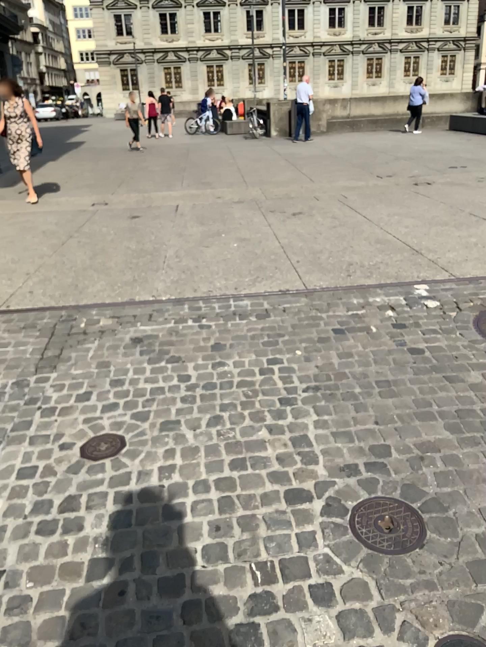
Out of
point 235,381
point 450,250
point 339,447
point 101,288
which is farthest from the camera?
point 450,250

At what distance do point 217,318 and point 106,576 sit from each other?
198 centimetres

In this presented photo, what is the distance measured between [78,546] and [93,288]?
2633 millimetres

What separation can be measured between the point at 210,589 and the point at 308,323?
6.45ft

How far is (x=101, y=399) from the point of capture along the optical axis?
2719mm

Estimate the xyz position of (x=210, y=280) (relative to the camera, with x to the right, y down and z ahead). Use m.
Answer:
(-0.25, -0.29, 4.32)

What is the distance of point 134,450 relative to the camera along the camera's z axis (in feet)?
7.67

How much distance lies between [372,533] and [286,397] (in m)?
0.89

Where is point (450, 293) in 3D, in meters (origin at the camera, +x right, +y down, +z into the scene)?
(1.45, -0.16, 3.78)

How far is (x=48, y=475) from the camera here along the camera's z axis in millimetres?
2221

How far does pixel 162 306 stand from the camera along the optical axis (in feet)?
12.4

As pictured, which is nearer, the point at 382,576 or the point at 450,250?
the point at 382,576

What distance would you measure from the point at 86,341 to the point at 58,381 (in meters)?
0.47

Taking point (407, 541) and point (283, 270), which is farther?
point (283, 270)

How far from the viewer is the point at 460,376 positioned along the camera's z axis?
8.96ft

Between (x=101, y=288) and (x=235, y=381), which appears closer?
(x=235, y=381)

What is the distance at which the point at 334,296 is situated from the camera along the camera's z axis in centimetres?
386

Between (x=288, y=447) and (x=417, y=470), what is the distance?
1.70ft

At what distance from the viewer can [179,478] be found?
2160mm

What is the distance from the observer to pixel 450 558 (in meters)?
1.76

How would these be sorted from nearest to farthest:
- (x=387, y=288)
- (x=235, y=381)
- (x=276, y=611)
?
(x=276, y=611), (x=235, y=381), (x=387, y=288)

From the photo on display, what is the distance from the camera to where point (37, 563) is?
183 cm

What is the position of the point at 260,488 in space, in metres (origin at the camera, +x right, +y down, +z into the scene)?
(0.07, 0.66, 2.08)
